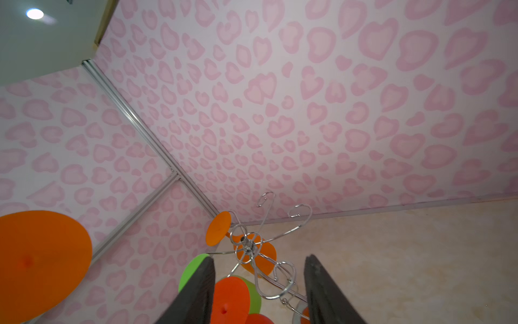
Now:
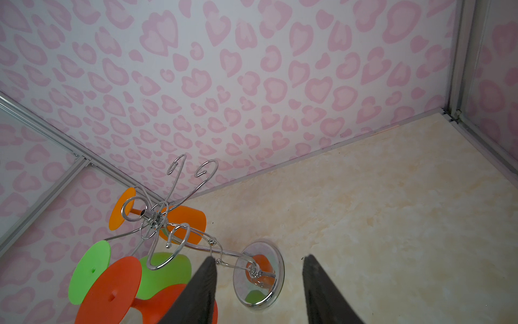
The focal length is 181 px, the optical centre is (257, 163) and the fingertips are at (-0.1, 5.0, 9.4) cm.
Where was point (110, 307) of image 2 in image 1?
[223, 319]
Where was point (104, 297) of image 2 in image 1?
[217, 308]
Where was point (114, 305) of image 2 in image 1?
[227, 319]
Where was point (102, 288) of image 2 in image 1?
[215, 299]
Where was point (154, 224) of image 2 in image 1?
[248, 252]
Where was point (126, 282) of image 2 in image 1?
[236, 300]
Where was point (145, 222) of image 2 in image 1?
[242, 248]
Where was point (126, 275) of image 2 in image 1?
[235, 293]
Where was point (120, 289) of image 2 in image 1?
[231, 304]
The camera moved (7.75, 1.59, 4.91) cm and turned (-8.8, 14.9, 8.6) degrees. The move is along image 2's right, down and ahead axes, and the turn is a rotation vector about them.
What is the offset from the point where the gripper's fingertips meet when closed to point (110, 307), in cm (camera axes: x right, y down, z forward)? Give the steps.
Same point in image 1: (223, 319)
Lens distortion: small
Corrected for the turn = (223, 319) rotated by (8.8, -14.9, -8.6) degrees = (199, 290)
Parallax in x = 199 - 110 = 89 px
Pixels from centre = 199 - 257 = -58 px
Depth = (focal length * move right - pixels from centre * move ahead) / parallax = (181 * 7.75 - (-58) * 4.91) / 89 = (1402.75 - (-284.78)) / 89 = 1687.53 / 89 = 19.0 cm
Right of the camera ~ -15.5 cm
Down from the camera ~ 14.2 cm
Offset = (right, down, depth) - fingertips = (-15.5, 14.2, 19.0) - (-0.1, 5.0, 9.4) = (-15.4, 9.2, 9.6) cm
Would closing now pinch that exact spot? no
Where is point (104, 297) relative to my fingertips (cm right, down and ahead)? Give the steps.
Same point in image 1: (217, 308)
Lens distortion: small
Corrected for the turn = (217, 308) rotated by (8.8, -14.9, -8.6) degrees = (191, 283)
Parallax in x = 191 - 104 = 87 px
Pixels from centre = 191 - 257 = -66 px
Depth = (focal length * move right - pixels from centre * move ahead) / parallax = (181 * 7.75 - (-66) * 4.91) / 87 = (1402.75 - (-324.06)) / 87 = 1726.81 / 87 = 19.8 cm
Right of the camera ~ -16.9 cm
Down from the camera ~ 13.8 cm
Offset = (right, down, depth) - fingertips = (-16.9, 13.8, 19.8) - (-0.1, 5.0, 9.4) = (-16.8, 8.8, 10.4) cm
Would closing now pinch that exact spot? no
